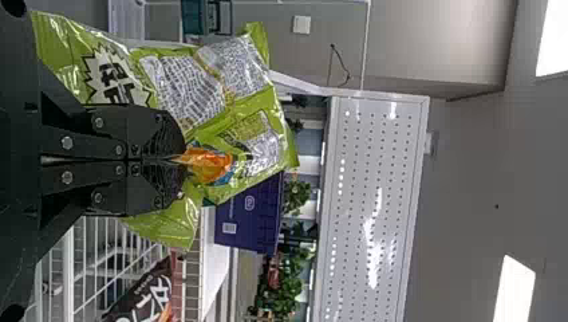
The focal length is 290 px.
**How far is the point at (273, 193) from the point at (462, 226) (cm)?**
190.0 centimeters

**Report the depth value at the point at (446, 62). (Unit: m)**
2.066 meters

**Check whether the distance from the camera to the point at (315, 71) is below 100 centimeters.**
No

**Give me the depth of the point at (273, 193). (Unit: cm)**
143.6 centimeters

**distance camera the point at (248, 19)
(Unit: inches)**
83.7 inches

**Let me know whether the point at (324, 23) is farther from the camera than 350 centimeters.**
No

